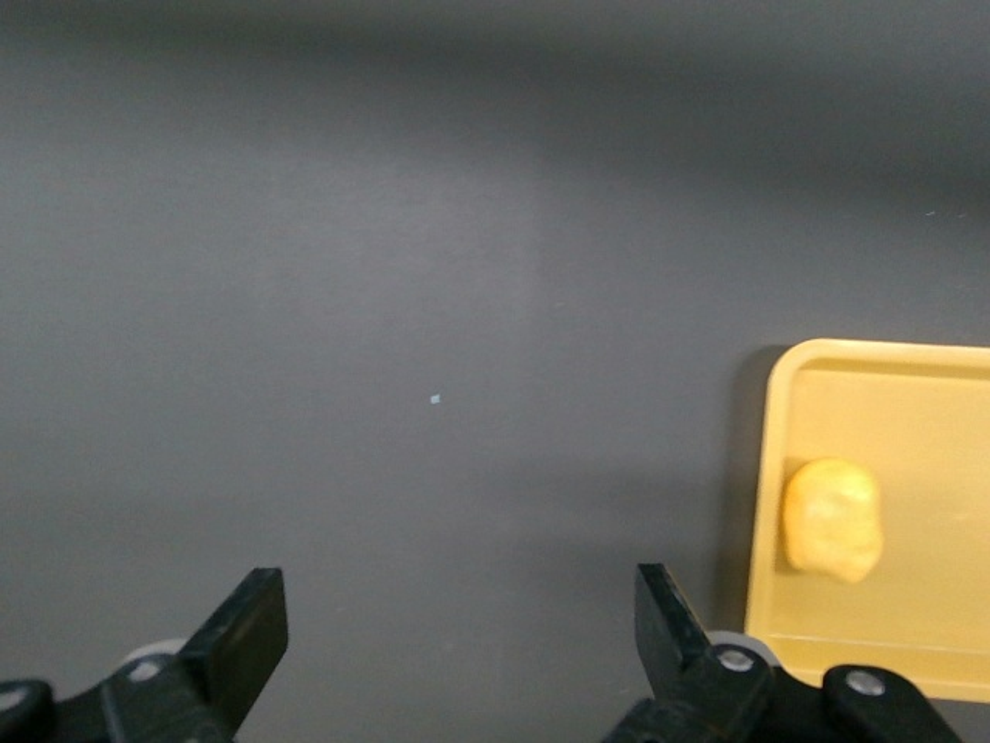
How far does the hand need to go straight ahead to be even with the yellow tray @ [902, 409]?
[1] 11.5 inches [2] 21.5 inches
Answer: [1]
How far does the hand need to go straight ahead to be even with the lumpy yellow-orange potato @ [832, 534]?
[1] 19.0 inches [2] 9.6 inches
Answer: [2]
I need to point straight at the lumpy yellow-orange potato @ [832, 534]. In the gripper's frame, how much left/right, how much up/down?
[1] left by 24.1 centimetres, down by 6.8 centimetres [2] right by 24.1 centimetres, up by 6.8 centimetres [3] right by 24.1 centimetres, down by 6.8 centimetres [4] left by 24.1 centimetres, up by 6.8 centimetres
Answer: [3]
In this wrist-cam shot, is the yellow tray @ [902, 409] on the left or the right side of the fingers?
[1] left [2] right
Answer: [2]
